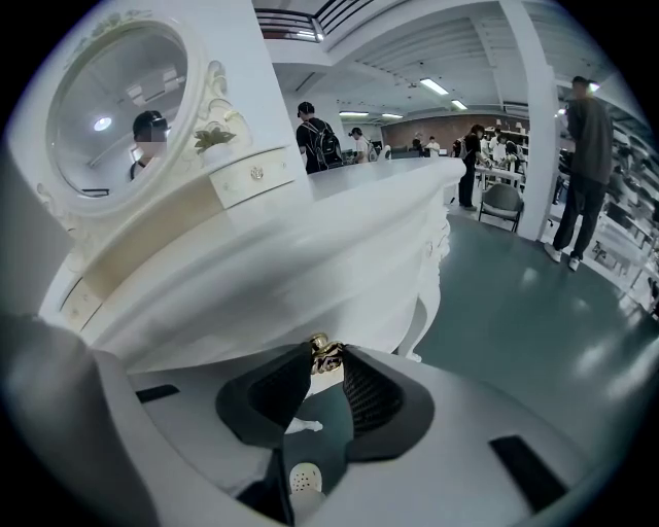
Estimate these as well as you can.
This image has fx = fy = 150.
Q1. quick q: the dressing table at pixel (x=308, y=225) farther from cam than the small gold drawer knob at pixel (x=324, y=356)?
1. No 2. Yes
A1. 1

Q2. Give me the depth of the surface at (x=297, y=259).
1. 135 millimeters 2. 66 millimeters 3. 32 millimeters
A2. 2

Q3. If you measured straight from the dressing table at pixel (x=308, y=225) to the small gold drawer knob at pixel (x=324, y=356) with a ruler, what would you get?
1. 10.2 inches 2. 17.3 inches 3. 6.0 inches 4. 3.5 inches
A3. 4

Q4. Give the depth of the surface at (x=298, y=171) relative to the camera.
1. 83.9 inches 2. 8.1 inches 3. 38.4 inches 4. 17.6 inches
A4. 4

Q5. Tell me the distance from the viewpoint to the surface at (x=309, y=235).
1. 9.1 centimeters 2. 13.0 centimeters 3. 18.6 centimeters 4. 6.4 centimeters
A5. 4

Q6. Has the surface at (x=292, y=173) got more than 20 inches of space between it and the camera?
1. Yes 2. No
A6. 2

